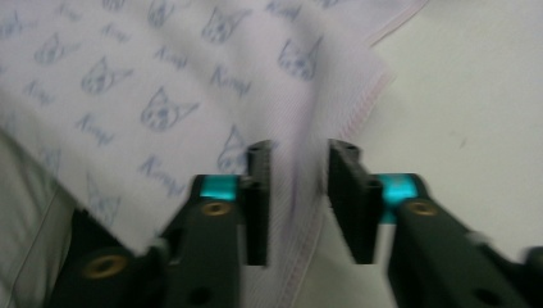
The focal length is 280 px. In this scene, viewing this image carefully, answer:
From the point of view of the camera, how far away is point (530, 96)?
0.128 meters

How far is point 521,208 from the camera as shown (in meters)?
0.105

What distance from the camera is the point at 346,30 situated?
144 millimetres

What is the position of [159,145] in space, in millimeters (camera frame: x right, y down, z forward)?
(-51, -4, 126)

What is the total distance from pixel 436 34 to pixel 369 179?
0.412 feet

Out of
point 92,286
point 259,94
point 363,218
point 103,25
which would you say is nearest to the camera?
point 92,286

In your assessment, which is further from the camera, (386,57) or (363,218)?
(386,57)

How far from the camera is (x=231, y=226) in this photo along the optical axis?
6.1cm

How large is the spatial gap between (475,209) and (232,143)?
100 millimetres

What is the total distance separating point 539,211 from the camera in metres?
0.104

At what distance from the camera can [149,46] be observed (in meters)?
0.170

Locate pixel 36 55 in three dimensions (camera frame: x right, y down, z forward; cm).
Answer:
(-15.1, -6.3, 17.8)

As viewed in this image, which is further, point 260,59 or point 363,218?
point 260,59

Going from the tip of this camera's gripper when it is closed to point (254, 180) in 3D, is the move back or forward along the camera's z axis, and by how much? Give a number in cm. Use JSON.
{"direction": "back", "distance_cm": 3.6}

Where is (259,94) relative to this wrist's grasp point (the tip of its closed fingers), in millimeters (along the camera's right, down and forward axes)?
(-14, -34, 17)

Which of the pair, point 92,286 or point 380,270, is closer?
point 92,286

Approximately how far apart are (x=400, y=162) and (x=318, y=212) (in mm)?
50

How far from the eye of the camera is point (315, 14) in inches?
6.10

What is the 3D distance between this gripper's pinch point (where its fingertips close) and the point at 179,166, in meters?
0.047

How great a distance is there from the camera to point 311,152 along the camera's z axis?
102mm

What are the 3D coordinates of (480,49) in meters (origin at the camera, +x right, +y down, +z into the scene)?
(0.110, -0.054, 0.144)

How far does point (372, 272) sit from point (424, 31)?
0.134m

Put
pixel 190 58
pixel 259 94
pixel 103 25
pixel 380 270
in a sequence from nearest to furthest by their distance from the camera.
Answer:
pixel 380 270
pixel 259 94
pixel 190 58
pixel 103 25

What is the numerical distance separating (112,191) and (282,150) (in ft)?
0.238

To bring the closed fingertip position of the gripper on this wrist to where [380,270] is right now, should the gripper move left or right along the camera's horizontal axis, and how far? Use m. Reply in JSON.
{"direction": "right", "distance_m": 0.031}

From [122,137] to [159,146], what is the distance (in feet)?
0.073

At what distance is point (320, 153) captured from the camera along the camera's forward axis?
0.329 feet
